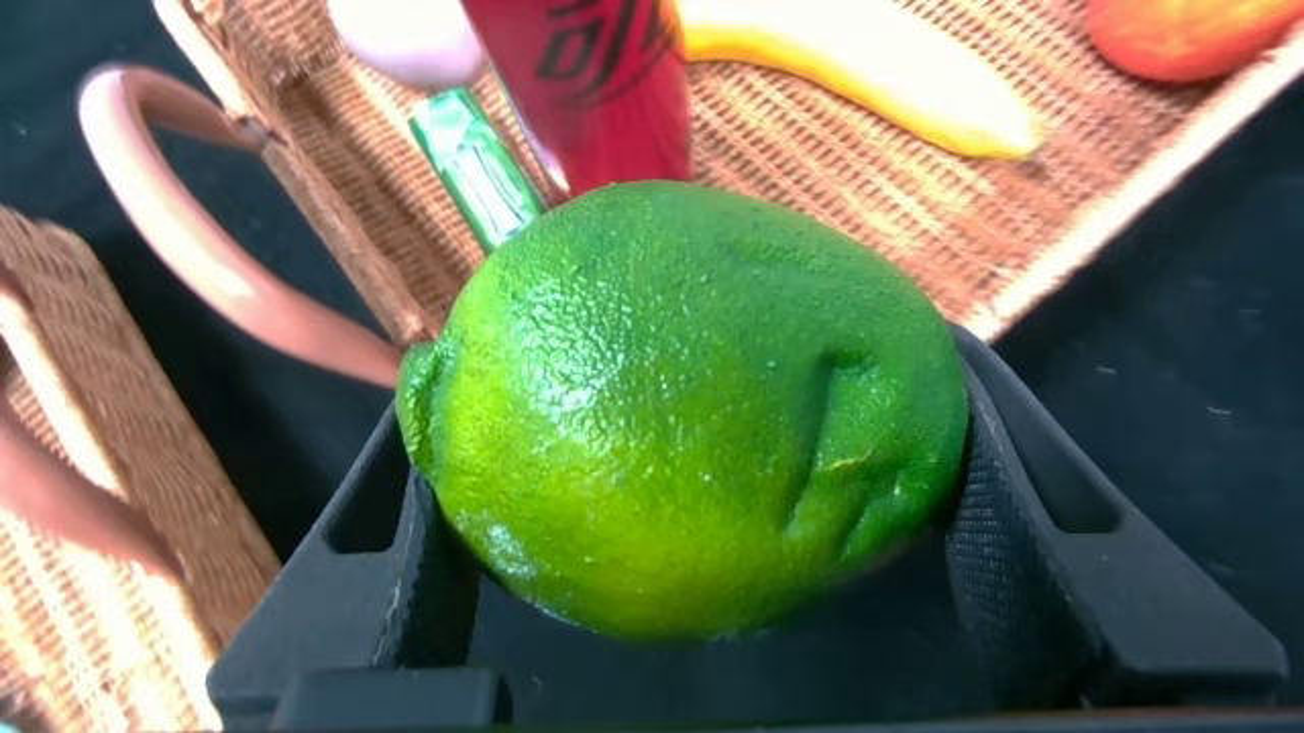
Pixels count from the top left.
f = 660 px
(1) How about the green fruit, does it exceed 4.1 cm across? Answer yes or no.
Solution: Yes.
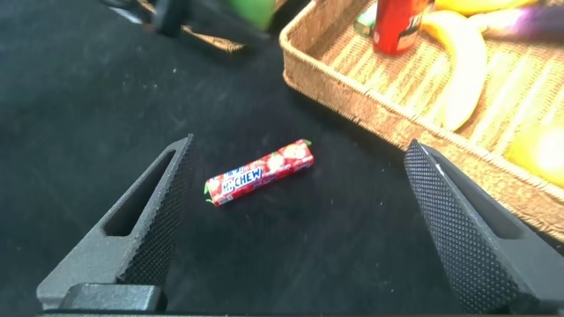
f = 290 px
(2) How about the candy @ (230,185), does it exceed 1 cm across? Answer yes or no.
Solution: Yes.
